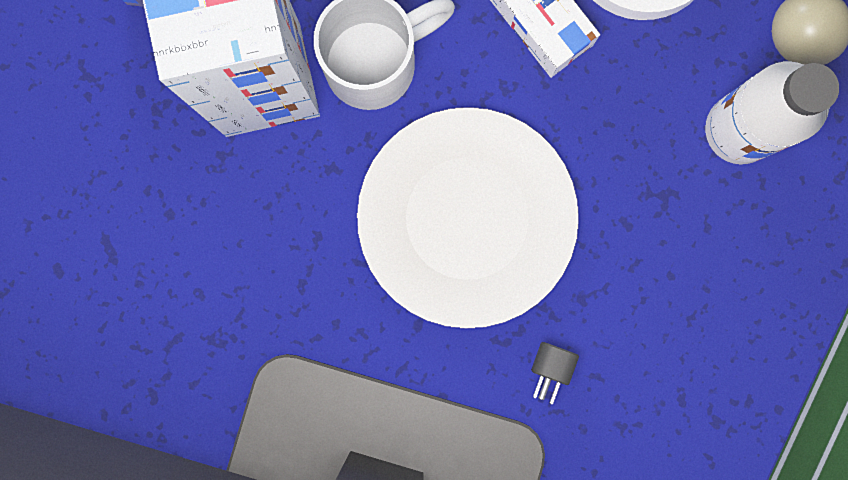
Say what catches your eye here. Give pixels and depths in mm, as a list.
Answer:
- plug (553, 368): 835 mm
- mug (373, 47): 874 mm

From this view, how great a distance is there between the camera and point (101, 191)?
0.872 meters

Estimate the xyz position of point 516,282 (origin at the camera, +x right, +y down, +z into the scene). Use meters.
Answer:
(0.067, 0.031, 0.857)

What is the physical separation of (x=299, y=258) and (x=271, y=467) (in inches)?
6.03

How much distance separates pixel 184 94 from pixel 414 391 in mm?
284

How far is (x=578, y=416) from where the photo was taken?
0.862 m

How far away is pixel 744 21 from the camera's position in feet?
2.883

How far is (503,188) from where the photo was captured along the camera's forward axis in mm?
868

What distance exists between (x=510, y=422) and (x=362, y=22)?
1.029 ft

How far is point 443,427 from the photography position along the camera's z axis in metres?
0.852

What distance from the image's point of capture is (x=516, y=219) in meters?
0.867

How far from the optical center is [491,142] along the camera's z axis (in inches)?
34.00

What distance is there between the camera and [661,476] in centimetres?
86.0

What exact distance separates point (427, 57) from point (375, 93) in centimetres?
8.2

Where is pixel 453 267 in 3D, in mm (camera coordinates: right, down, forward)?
(22, 20, 865)
